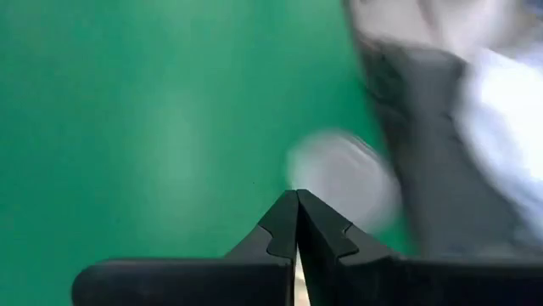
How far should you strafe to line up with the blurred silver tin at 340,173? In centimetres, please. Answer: 5.9 to the right
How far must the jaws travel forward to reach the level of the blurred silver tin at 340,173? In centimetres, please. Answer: 16.9
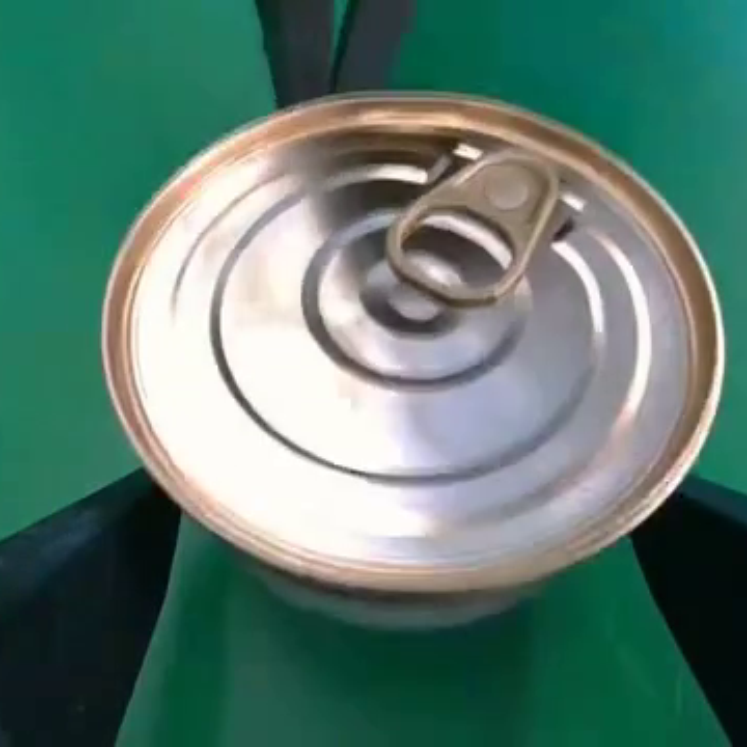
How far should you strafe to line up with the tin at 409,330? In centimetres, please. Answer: 0.2 to the left
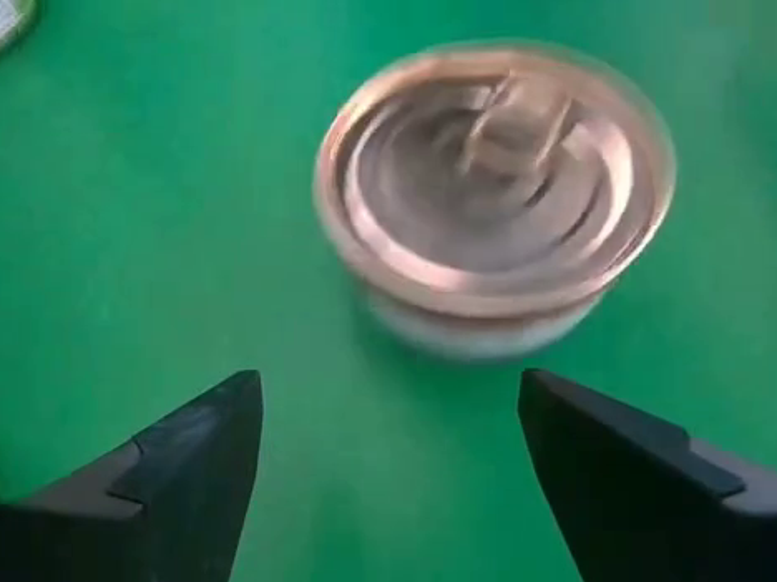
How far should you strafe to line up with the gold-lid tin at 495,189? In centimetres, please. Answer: 2.4 to the right
